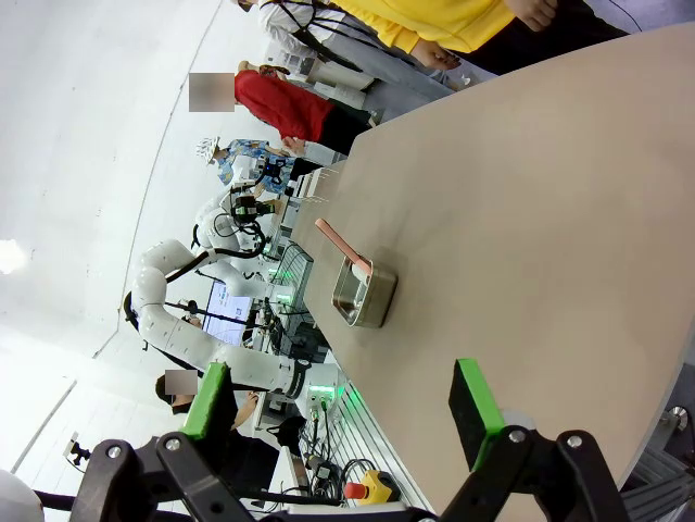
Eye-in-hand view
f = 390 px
Point 133,375 sits 3.87 metres from the camera.
Point 70,480 lies at roughly 2.12 metres from the camera.
Between the table @ 543,218 and point 365,335, the more distant from the lens is point 365,335.
The camera is separated from point 381,190 by 0.91 metres.
Of the two, point 304,278 and point 99,331, the one nearest the camera is point 304,278.
The real-world distance between point 70,480 and the table @ 543,218 is approximately 3.35 metres.
The z-distance from the camera to point 293,357 is 2.32 metres.
